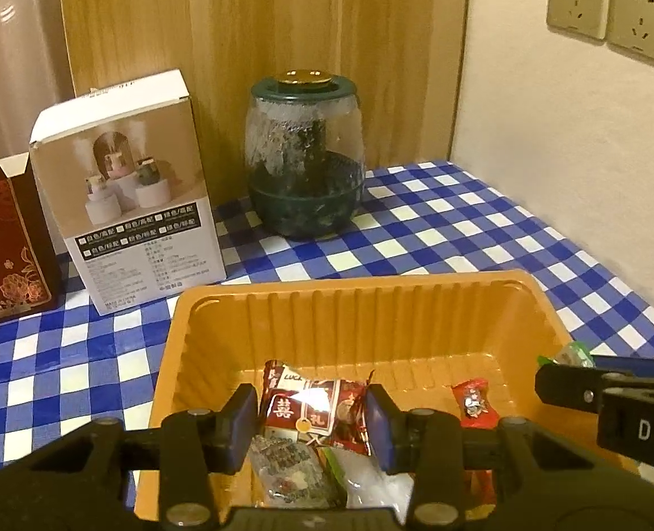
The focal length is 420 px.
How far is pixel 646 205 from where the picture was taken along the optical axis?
0.363m

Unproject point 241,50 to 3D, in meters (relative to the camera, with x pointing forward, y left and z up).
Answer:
(0.419, 0.093, 0.240)

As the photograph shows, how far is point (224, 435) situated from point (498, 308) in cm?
27.3

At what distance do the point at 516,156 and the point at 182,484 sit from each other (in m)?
0.577

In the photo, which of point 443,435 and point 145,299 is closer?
point 443,435

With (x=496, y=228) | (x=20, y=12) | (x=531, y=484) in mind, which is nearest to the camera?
(x=531, y=484)

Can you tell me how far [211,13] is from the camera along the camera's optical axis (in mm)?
379

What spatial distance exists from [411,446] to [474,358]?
258 millimetres

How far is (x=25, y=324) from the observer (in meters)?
0.346

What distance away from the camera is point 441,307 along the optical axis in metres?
0.312

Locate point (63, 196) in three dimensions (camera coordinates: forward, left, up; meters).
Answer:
(0.288, 0.209, 0.059)

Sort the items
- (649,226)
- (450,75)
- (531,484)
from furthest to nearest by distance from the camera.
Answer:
(450,75) > (649,226) > (531,484)

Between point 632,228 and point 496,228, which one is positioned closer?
point 632,228

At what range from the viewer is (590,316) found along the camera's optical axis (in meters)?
0.367

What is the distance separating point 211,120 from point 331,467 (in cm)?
38.3

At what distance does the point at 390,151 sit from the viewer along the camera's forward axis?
0.593 meters

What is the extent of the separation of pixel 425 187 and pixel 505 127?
0.145 meters

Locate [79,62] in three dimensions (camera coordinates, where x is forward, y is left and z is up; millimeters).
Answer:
(340, 249, 212)

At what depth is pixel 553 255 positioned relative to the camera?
0.449 metres

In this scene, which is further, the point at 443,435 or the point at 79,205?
the point at 79,205

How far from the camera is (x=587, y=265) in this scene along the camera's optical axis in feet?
1.412

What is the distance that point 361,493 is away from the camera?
0.212 m

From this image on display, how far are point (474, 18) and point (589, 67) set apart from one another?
7.89 inches
